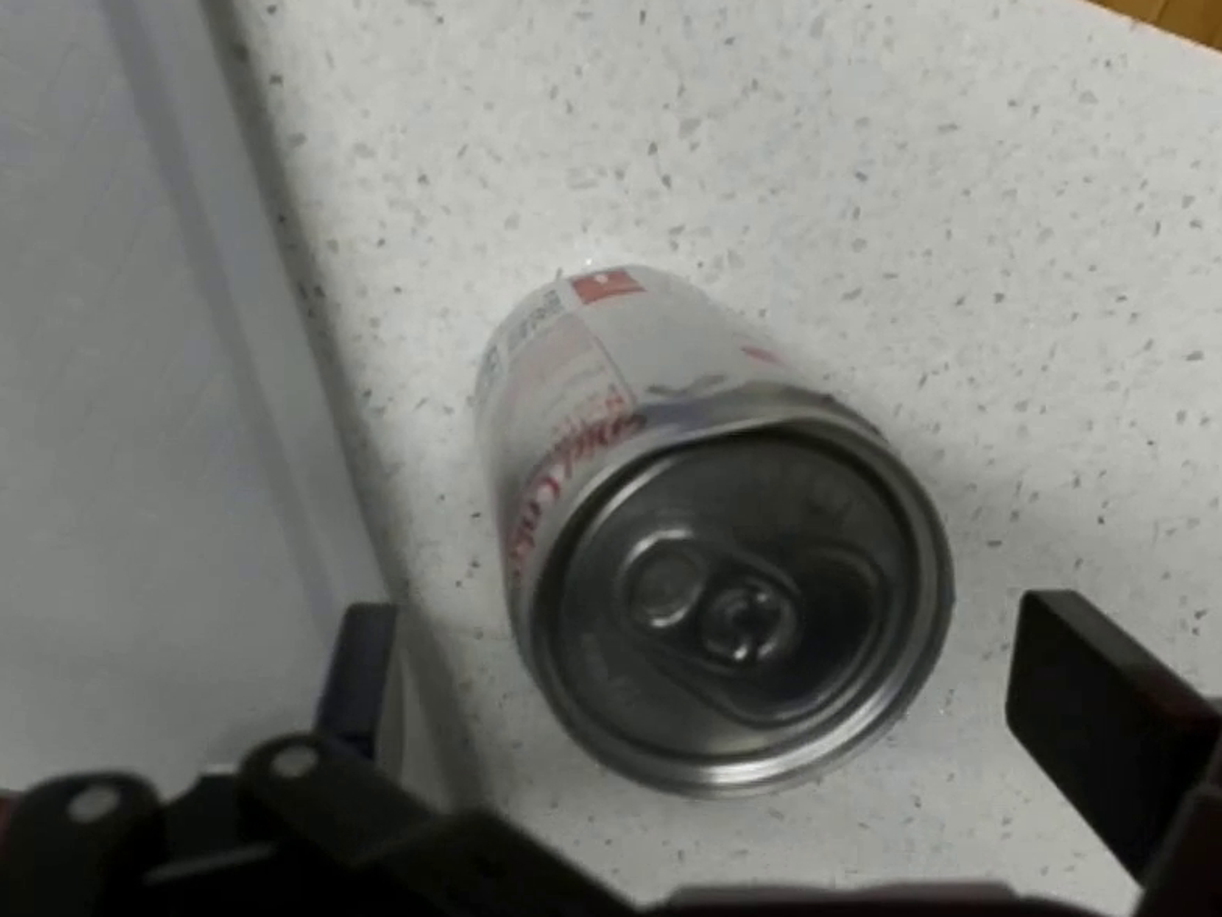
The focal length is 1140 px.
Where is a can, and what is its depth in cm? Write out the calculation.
Pixel: (728, 568)
Endpoints: (550, 704), (808, 385)
Size in pixels = sqrt((808 - 550)^2 + (704 - 385)^2) = 410 px
Actual size: about 5.1 cm
Distance = focal length * actual size / size in pixels = 1140 * 5.1 / 410 = 14.2 cm
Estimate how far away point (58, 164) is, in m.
0.21
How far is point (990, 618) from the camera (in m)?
0.27
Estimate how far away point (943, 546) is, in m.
0.14
